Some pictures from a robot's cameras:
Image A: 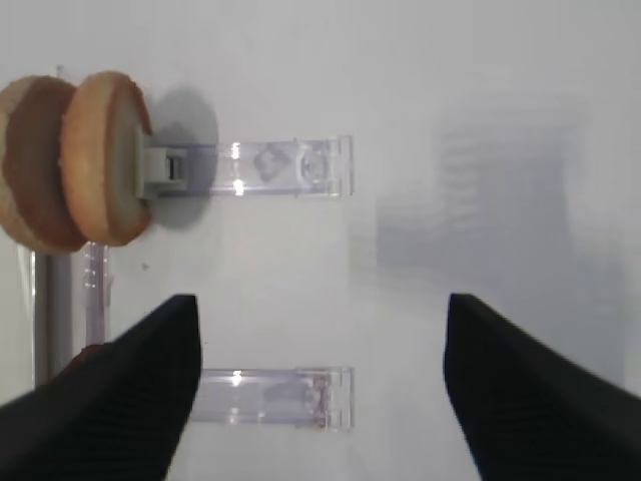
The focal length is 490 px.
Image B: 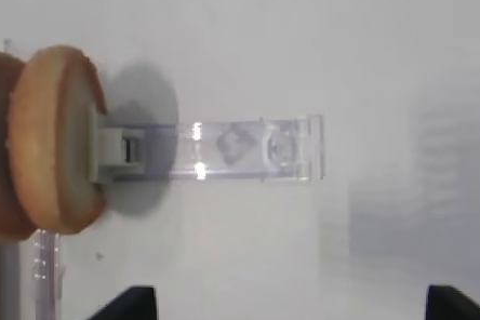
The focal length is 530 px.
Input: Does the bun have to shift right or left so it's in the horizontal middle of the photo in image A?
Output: right
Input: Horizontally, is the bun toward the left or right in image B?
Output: left
